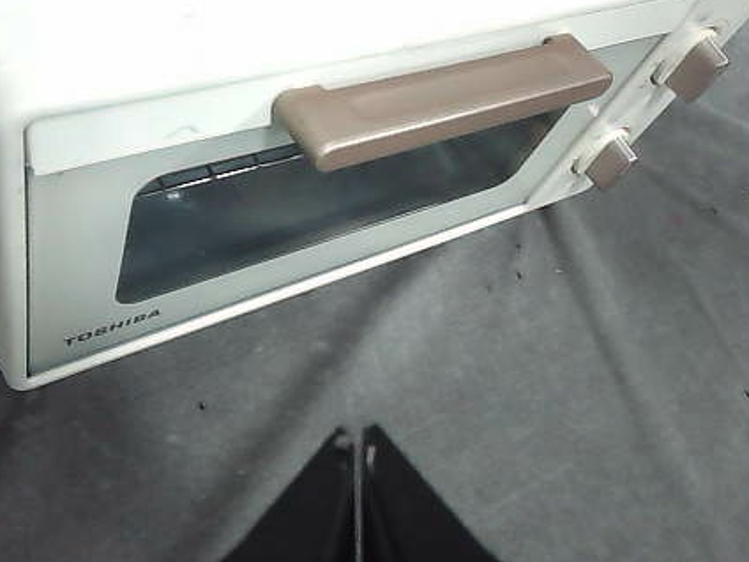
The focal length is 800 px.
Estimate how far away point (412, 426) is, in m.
0.42
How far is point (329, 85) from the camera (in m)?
0.26
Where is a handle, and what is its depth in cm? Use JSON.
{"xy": [359, 124], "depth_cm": 24.9}
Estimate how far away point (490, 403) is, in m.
0.45
